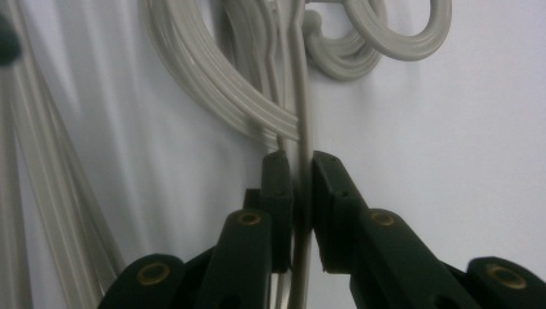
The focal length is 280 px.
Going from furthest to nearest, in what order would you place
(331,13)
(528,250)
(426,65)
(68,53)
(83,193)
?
(528,250) > (426,65) > (331,13) > (68,53) > (83,193)

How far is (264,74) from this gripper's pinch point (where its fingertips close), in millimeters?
42

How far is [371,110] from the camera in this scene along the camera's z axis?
0.581 feet

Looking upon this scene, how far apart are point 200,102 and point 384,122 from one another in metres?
0.124

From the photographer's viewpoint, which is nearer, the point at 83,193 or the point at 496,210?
the point at 83,193

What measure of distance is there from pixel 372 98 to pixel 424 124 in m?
0.045

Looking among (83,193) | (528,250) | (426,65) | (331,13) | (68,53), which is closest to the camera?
(83,193)

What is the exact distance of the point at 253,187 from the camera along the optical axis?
0.146 metres

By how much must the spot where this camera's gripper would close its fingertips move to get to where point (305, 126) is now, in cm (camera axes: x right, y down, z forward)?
(0.3, -1.6, -1.2)

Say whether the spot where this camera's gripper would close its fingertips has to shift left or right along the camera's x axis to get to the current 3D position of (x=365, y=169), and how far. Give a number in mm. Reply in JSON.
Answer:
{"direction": "right", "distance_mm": 48}

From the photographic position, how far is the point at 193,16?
0.092 metres

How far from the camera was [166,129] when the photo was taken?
5.31 inches

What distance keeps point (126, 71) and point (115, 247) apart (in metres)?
0.079

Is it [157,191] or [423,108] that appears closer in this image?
[157,191]

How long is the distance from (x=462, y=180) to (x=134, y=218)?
0.696 ft

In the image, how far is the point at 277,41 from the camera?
0.114 m

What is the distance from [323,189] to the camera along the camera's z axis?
0.083 m

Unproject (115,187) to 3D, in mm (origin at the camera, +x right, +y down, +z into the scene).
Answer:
(-71, 15, 125)

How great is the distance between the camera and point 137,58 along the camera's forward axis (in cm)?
13.3

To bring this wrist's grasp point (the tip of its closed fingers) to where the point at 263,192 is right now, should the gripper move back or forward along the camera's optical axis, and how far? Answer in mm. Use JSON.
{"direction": "back", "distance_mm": 35}

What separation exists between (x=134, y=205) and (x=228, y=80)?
0.076 m

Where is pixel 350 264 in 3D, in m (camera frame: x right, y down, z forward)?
(0.022, 0.030, 0.077)

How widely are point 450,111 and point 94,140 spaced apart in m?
0.222

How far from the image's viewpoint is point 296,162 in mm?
99

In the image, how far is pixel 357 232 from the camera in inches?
2.77

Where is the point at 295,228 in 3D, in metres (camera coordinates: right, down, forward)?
(0.008, 0.025, 0.095)

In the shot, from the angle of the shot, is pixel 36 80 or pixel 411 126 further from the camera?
pixel 411 126
